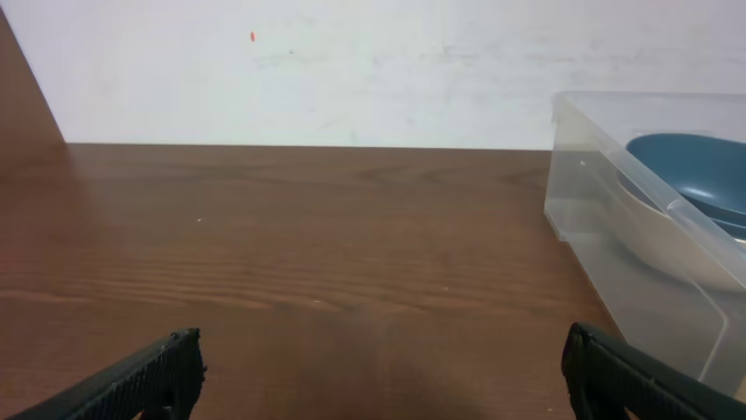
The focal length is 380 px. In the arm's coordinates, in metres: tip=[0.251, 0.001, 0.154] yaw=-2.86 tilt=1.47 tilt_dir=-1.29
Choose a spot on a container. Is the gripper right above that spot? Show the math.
Container: at (661, 260)
Going straight down, the gripper lands: below the image
Offset right in the image ≈ 0.190 m
Offset up in the image ≈ 0.126 m
Image right, in the arm's axes = (cos(yaw), sin(yaw)) = (cos(-2.86), sin(-2.86)) = (-0.961, -0.278)
Image up, in the arm's axes = (-sin(yaw), cos(yaw)) = (0.278, -0.961)
Move = offset right · image right + offset up · image up = 0.190 · (-0.961, -0.278) + 0.126 · (0.278, -0.961) = (-0.148, -0.174) m
Target = tip + move = (0.251, 0.001) + (-0.148, -0.174) = (0.103, -0.173) m
Length of the move = √((-0.148)² + (-0.174)²) = 0.228 m
Lined up (within 0.02 m)? 0.228 ≥ 0.02, so no
